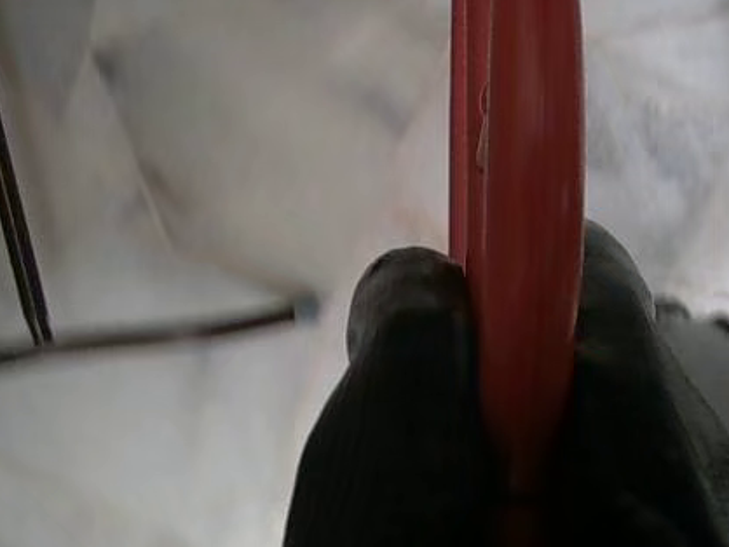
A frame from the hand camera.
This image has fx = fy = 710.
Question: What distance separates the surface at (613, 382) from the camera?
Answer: 5.9 cm

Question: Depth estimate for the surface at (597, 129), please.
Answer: 62.0 cm

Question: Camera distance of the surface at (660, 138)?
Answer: 61.0 cm

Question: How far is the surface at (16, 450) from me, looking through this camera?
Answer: 84.5 cm

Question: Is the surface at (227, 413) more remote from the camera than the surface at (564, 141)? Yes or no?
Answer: yes

